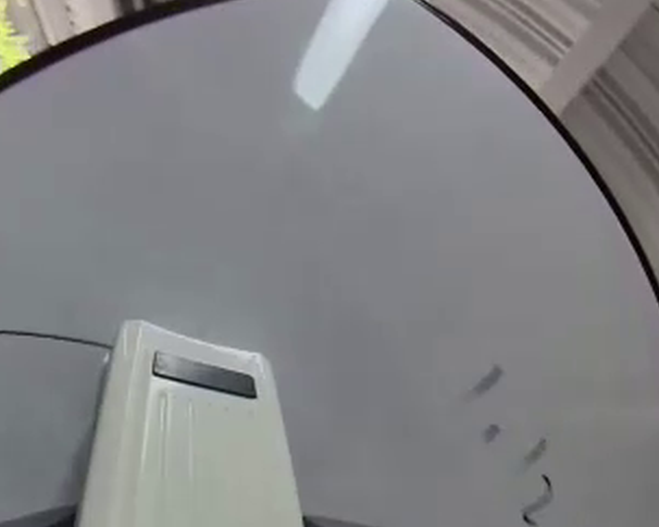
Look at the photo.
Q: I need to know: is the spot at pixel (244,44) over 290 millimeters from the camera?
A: No.
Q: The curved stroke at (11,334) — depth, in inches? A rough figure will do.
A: 3 inches from the camera.
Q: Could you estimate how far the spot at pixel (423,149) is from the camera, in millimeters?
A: Approximately 195 millimeters.
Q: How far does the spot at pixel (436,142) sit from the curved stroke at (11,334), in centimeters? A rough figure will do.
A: They're about 23 centimeters apart.
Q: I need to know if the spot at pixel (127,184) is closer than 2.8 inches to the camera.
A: No.
